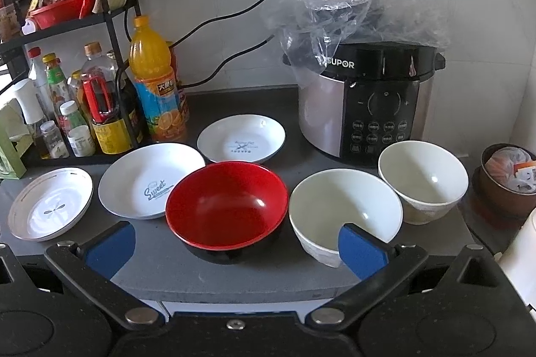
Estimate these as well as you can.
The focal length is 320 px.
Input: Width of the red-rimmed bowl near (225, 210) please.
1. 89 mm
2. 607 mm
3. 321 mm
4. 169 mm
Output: 4
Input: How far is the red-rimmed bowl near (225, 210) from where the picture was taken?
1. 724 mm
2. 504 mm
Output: 2
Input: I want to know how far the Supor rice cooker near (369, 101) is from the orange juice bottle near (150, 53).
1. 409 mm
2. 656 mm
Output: 1
